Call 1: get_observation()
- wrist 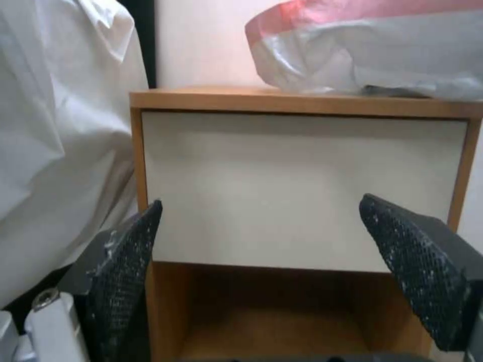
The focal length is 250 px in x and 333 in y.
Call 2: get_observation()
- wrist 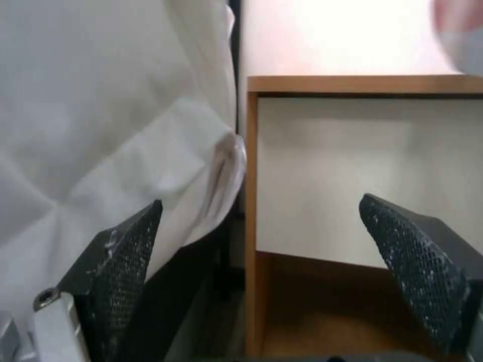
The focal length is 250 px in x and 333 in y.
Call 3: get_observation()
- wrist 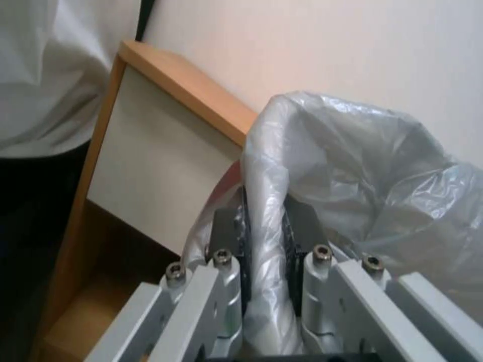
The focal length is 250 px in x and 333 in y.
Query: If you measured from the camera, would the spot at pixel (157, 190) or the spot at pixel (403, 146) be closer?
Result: The spot at pixel (403, 146).
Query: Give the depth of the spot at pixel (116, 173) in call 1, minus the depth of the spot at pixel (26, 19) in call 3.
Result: 0.135 metres.
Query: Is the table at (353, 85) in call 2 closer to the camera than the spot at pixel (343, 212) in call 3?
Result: No.
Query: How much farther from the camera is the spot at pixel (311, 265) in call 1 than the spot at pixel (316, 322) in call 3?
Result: 0.227 metres.
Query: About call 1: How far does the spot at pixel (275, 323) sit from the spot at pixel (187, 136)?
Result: 0.407 metres.
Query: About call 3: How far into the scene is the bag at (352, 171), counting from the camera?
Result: 0.175 metres.
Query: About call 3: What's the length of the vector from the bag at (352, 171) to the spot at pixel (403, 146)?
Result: 0.035 metres.
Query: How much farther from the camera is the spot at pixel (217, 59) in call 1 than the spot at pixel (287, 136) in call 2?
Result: 0.279 metres.
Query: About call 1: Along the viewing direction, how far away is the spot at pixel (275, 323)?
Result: 0.551 metres.
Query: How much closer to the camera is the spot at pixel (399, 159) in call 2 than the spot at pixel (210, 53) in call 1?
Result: 0.297 metres.
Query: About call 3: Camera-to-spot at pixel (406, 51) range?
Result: 0.582 metres.
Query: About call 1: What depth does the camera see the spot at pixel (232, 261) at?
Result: 0.327 metres.
